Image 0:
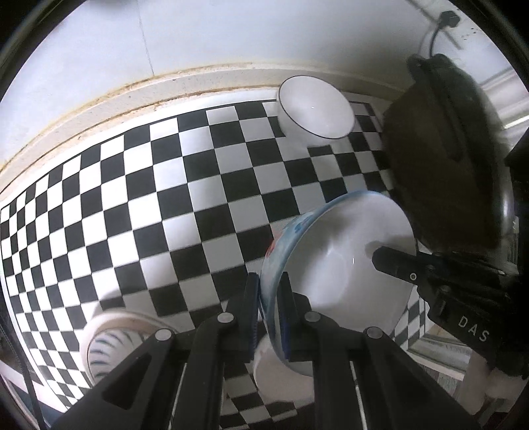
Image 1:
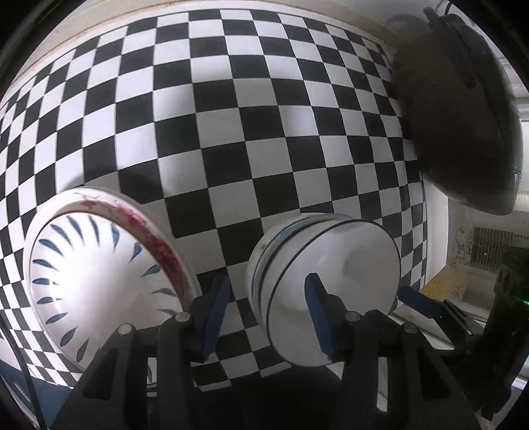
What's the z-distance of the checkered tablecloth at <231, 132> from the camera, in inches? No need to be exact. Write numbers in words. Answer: seven inches
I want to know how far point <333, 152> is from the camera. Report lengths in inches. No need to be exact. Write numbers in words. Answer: nine inches
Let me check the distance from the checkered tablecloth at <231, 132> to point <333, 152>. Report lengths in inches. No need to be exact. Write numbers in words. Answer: five inches
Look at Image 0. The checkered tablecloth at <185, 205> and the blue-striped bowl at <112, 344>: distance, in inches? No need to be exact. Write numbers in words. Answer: nine inches
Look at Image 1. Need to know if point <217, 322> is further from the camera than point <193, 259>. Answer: no
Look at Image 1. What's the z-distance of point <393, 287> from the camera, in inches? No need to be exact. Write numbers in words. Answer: five inches
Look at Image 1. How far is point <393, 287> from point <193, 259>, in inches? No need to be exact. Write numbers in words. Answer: seven inches
